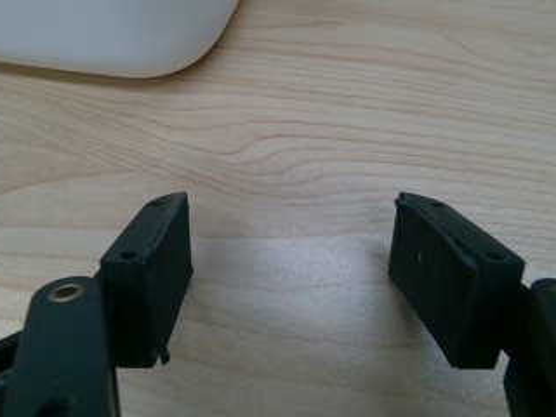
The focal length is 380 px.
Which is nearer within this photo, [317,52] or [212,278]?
[212,278]

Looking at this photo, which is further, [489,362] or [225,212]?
[225,212]

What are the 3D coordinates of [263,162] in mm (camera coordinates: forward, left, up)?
(129, 5, 16)

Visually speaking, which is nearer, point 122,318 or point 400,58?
point 122,318

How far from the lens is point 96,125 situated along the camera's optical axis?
0.455 ft

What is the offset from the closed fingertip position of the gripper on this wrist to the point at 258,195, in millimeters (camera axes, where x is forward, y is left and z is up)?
(10, 10, 13)

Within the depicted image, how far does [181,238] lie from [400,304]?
0.202 ft

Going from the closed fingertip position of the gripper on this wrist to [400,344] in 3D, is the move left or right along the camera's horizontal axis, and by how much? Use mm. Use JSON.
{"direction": "right", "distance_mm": 28}

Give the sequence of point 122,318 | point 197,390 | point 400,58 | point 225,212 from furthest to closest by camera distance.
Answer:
point 400,58, point 225,212, point 197,390, point 122,318

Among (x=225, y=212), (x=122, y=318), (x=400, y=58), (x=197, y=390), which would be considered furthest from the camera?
(x=400, y=58)

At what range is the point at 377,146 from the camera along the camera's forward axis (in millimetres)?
132

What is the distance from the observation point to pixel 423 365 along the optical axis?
0.317 feet

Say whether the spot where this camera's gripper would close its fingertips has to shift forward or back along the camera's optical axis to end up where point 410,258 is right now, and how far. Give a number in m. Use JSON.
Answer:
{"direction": "back", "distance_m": 0.027}

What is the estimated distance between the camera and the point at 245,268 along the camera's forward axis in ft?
0.36

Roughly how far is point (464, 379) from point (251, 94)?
115 mm

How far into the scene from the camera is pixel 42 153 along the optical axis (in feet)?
0.43

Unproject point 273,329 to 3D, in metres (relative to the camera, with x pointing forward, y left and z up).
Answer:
(0.101, 0.001, -0.032)

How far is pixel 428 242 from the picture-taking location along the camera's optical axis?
79 mm

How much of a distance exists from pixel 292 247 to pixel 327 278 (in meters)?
0.01

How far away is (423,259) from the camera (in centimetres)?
8.1

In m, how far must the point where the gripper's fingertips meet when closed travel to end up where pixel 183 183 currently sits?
0.04

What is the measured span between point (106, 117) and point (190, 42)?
0.04m

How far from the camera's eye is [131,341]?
71 mm

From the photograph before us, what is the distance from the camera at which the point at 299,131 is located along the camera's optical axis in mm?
136

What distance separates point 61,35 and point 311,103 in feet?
0.29

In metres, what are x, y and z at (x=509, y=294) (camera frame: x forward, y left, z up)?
(0.068, -0.041, -0.015)
